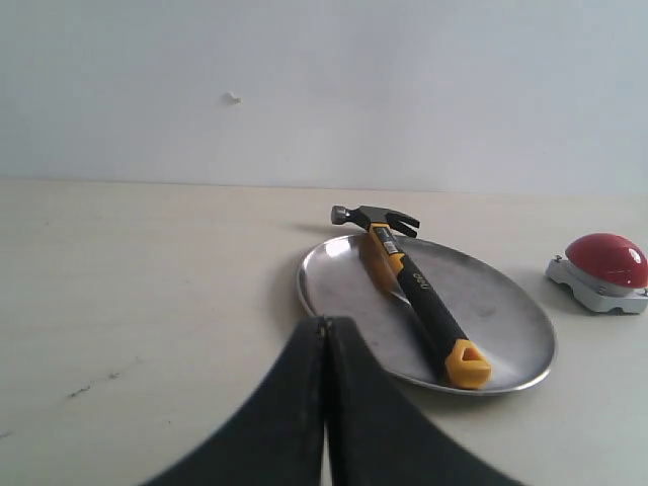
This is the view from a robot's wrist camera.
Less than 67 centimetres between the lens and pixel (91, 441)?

yes

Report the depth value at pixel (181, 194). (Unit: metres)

approx. 0.66 metres

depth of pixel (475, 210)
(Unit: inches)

approx. 31 inches

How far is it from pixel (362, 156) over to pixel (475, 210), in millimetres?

approx. 201 millimetres

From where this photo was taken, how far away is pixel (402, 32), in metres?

approx. 0.67 metres

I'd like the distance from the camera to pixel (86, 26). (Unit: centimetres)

approx. 55 centimetres

